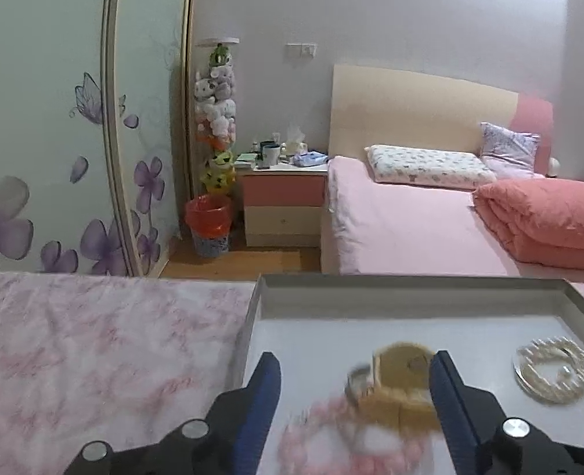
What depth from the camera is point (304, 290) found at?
0.324 m

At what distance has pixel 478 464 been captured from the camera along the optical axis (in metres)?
0.059

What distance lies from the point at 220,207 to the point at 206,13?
1228mm

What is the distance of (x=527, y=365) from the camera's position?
23.7 centimetres

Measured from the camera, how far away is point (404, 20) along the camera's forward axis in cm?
180.9

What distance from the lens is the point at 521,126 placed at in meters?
1.904

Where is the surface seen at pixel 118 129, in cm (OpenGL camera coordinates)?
(-73.8, 45.5, -131.9)

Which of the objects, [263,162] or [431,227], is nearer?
[431,227]

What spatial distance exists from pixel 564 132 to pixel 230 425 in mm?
2827

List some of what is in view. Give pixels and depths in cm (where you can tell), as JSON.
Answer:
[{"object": "shallow grey tray", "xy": [264, 301], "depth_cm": 32.2}, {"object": "red bin", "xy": [209, 226], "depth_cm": 190.8}, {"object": "bed", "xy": [415, 226], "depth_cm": 127.6}, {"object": "white pearl strand", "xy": [555, 370]}, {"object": "nightstand", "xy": [284, 202], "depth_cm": 195.4}, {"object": "pink bead bracelet", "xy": [346, 452]}]

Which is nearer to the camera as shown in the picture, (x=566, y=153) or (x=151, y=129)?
(x=151, y=129)

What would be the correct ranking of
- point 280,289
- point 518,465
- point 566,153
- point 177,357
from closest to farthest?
point 518,465
point 177,357
point 280,289
point 566,153

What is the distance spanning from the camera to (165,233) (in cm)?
194.4

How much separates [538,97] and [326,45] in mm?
1465

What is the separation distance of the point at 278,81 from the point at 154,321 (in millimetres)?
1985

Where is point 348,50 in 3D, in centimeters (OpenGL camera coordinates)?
(28.7, 112.7, -192.0)

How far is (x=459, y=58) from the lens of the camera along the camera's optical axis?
186.2 cm

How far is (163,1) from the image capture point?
1.501 meters
